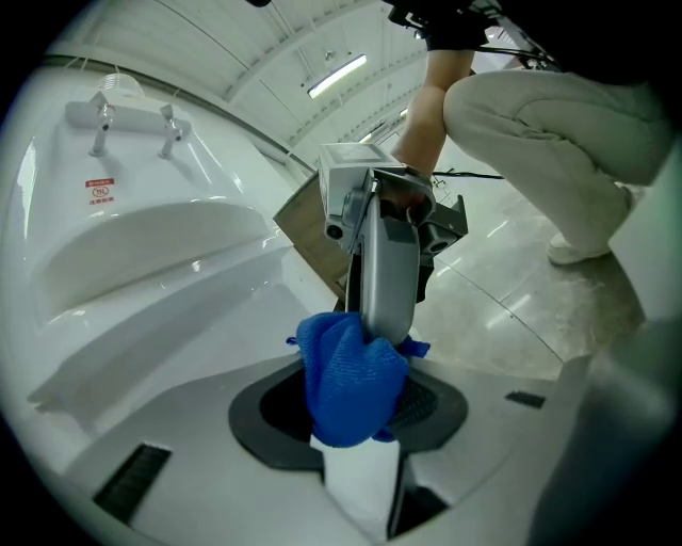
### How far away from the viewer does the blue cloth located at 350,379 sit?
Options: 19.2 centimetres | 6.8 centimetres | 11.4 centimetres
6.8 centimetres

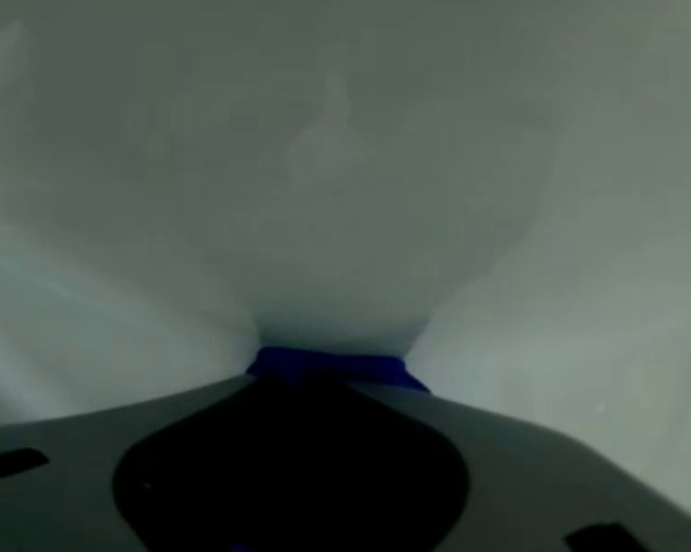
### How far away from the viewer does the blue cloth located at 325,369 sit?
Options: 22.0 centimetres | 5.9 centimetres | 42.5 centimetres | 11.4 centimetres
11.4 centimetres

